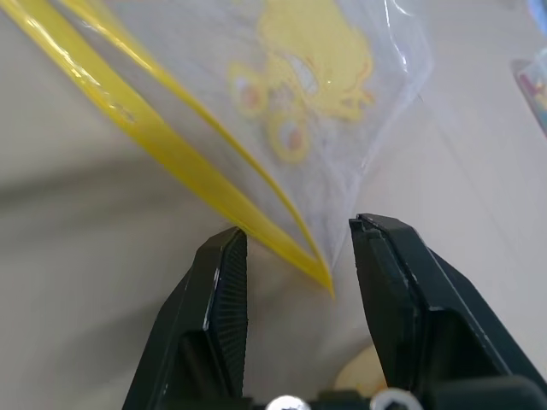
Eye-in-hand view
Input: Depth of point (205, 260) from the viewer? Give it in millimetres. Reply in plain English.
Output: Relative to the camera, point (205, 260) sits at a depth of 76 millimetres.
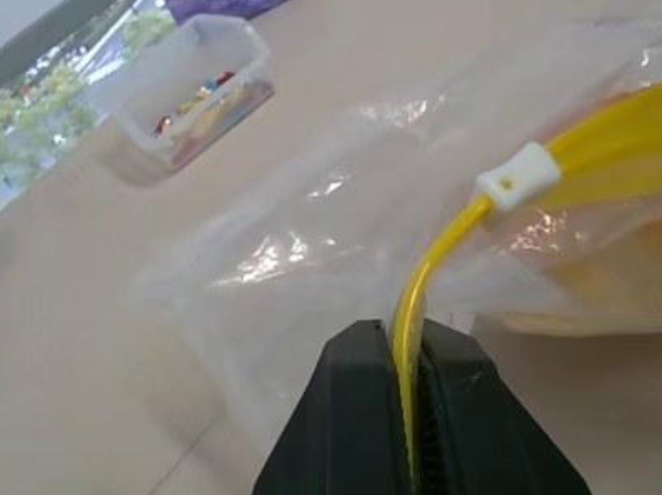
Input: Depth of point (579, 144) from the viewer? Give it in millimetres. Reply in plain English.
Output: Relative to the camera, point (579, 144) sits at a depth of 104 millimetres.
